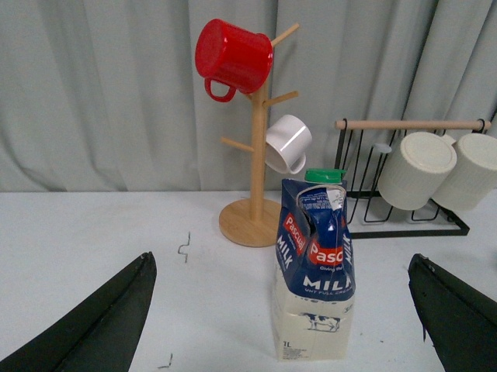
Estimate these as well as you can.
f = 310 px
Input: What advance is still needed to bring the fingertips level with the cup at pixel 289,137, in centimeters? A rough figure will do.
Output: About 36 cm.
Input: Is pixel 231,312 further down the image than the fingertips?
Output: Yes.
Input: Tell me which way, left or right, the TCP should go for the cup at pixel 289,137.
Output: Right.
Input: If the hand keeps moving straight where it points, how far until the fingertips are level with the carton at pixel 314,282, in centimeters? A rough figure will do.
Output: About 10 cm.
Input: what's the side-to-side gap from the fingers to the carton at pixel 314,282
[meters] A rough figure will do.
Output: 0.04 m to the right.
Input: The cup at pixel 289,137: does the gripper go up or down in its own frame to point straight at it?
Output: Down.
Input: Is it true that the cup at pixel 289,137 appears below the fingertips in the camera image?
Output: No.
